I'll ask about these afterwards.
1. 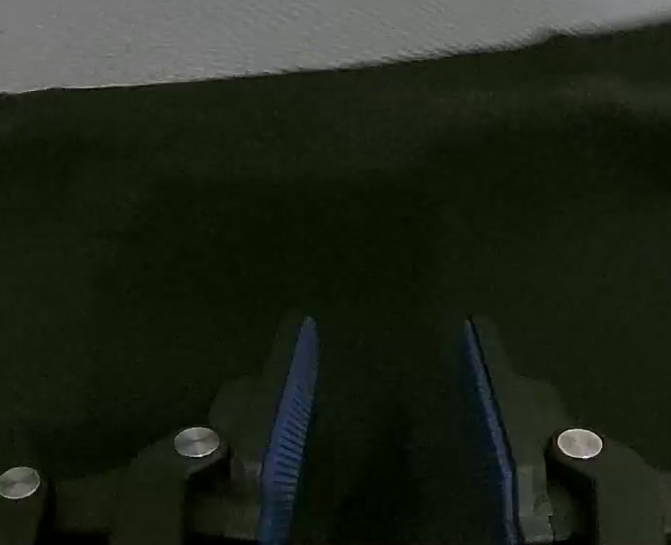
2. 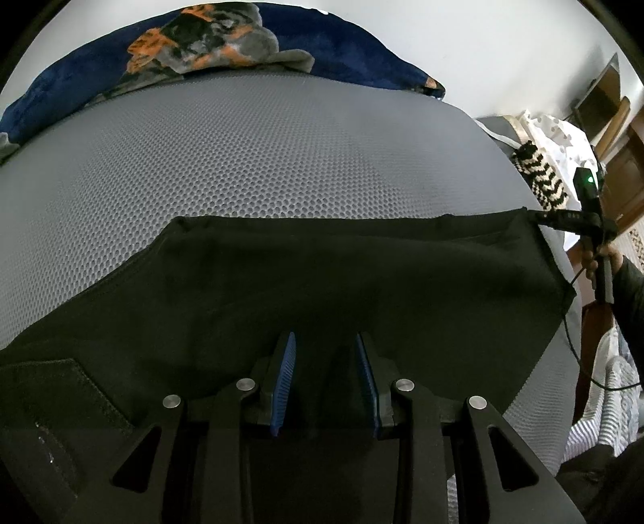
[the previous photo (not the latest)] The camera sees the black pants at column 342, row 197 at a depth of 0.19 m.
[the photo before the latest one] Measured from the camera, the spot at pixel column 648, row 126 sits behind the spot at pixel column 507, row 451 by 0.15 m.
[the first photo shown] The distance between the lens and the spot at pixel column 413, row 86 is 0.22 m.
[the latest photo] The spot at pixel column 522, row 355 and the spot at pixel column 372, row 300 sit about 0.16 m from each other.
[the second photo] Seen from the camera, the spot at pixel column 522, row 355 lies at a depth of 0.16 m.
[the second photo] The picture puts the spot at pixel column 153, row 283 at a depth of 0.12 m.
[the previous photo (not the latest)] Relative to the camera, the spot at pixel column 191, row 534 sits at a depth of 0.07 m.
